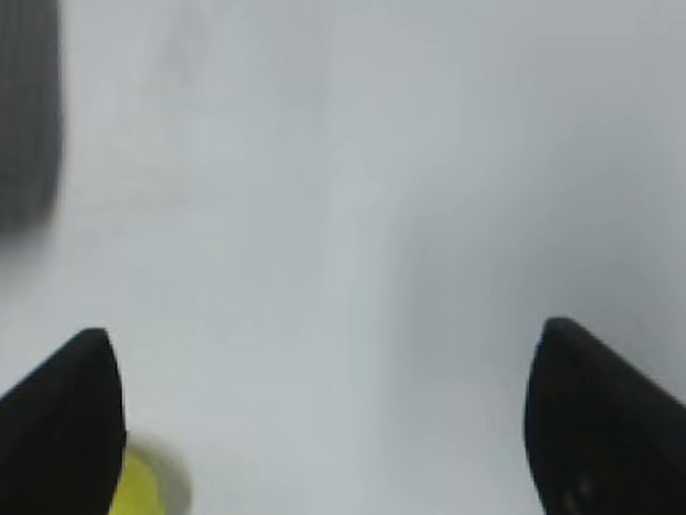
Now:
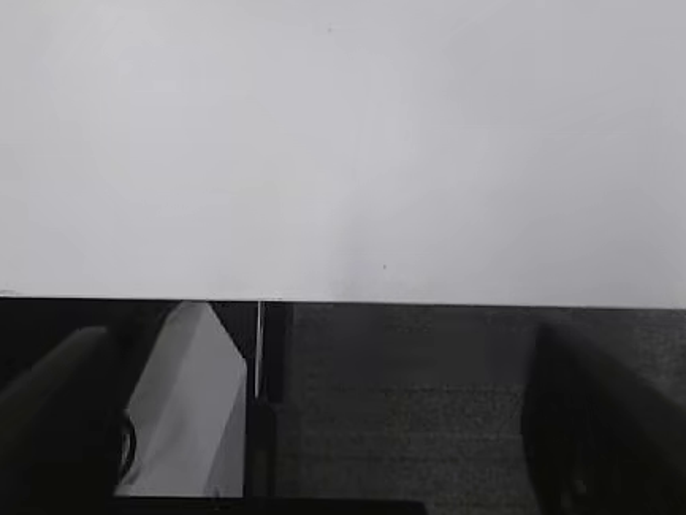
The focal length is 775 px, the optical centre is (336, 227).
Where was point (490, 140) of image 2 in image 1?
out of view
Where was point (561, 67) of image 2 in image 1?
out of view
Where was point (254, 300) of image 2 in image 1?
out of view
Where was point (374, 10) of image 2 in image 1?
out of view
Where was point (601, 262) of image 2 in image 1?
out of view
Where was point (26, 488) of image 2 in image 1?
on the gripper
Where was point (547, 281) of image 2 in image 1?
out of view
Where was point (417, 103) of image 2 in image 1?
out of view
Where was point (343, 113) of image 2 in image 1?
out of view
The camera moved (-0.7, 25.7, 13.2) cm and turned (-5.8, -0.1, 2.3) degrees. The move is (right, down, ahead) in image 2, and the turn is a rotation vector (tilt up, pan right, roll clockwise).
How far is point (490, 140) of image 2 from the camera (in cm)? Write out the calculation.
Match in image 1: out of view, so can't triangulate
Estimated depth ≈ 25.7 cm
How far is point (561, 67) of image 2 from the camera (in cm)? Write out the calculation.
Match in image 1: out of view, so can't triangulate
Estimated depth ≈ 25.4 cm
